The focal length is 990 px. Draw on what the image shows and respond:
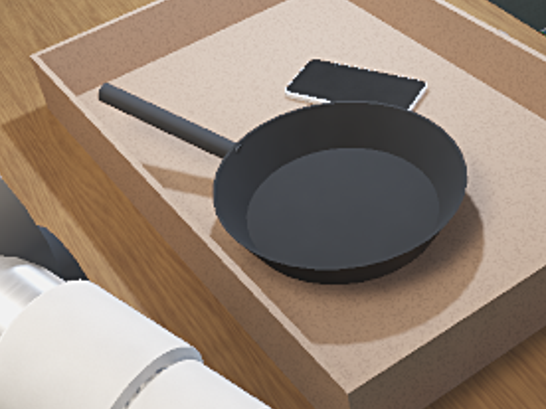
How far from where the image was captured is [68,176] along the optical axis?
1064mm

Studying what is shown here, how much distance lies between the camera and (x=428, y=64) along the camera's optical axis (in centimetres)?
112.5

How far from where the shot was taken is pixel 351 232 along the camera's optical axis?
3.063 ft

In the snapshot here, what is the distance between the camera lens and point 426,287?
0.875m

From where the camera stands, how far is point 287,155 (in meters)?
1.020

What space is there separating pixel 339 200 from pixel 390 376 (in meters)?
0.268

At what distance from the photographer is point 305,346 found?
0.751 m

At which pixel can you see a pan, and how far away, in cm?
(327, 184), 98.8 cm

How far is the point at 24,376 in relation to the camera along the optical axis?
412 millimetres

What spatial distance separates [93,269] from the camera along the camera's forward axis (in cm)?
95.2

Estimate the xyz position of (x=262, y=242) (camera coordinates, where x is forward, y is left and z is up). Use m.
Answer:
(0.940, 0.010, -0.035)

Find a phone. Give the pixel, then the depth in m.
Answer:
(353,85), 1.099 m

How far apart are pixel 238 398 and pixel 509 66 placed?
715mm

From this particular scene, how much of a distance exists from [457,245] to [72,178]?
0.418m

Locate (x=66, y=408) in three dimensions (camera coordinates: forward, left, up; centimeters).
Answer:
(40.1, 8.3, -8.1)
